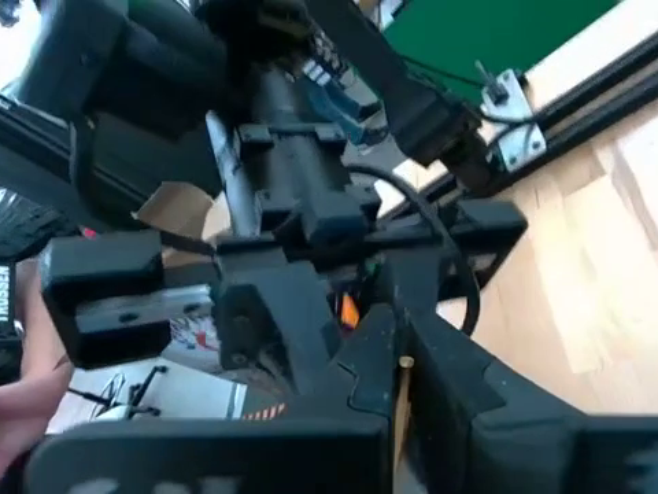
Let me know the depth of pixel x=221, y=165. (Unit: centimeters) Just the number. 21.3
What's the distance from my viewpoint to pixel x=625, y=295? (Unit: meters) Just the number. 0.360
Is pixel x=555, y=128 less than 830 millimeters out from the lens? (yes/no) Yes
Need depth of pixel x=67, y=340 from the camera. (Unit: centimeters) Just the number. 15.8
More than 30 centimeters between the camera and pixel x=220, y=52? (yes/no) No
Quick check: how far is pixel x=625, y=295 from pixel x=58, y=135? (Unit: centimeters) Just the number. 64.0
